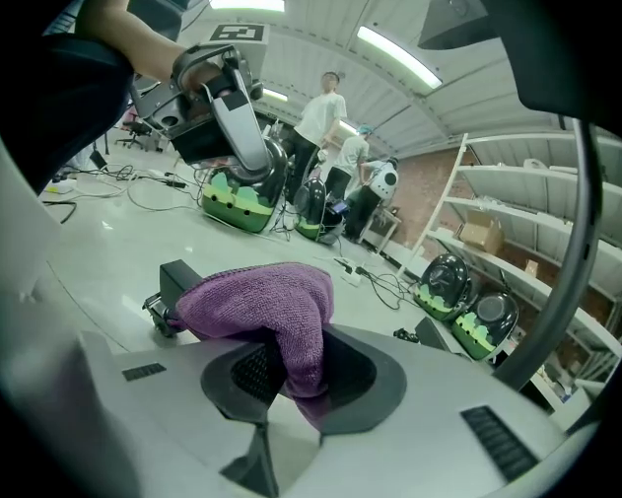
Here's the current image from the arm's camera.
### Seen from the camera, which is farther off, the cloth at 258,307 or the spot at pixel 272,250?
spot at pixel 272,250

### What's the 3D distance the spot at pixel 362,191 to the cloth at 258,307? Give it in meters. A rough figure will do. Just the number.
2.39

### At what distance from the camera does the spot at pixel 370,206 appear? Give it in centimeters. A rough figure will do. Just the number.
215

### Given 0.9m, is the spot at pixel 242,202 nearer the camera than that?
yep

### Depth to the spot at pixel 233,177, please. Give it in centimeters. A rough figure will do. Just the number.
48

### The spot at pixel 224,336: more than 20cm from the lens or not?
nope

